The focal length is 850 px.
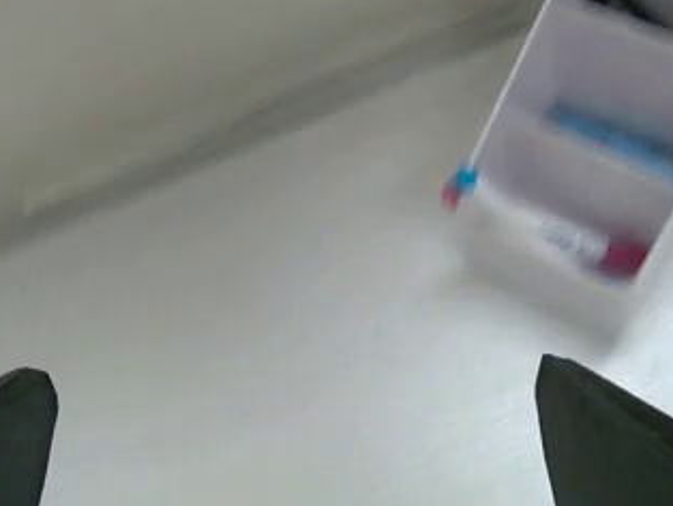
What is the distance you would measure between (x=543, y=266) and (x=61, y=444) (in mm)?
285

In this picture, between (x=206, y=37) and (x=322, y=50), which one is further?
(x=322, y=50)

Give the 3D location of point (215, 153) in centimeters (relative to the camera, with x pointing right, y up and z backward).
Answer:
(-7.7, 6.3, -53.6)

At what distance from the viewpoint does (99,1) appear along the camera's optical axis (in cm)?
43.5

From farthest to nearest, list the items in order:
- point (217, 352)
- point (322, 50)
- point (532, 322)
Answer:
point (322, 50) → point (217, 352) → point (532, 322)

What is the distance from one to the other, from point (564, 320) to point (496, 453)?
78 millimetres

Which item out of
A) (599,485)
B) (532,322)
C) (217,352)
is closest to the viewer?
(599,485)

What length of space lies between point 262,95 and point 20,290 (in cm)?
19.5

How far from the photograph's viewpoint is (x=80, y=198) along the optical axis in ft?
1.789

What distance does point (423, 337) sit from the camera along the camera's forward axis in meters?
0.459

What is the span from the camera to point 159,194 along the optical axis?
533mm

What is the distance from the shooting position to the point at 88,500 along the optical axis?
1.514 ft

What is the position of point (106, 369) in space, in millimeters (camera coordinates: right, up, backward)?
(-135, -68, -492)

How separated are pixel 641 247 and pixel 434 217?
12.0 centimetres

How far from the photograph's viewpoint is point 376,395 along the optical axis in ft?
1.481

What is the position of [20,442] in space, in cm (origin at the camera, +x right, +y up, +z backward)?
(-5.0, -3.0, -13.1)

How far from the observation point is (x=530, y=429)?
42.7cm

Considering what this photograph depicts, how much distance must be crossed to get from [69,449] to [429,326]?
0.706 ft

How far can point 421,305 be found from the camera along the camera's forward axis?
466 mm

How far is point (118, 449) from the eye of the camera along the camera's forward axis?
1.543 ft

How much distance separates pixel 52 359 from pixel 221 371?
0.108m

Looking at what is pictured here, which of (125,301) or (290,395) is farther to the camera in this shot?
(125,301)

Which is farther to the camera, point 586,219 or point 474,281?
point 474,281
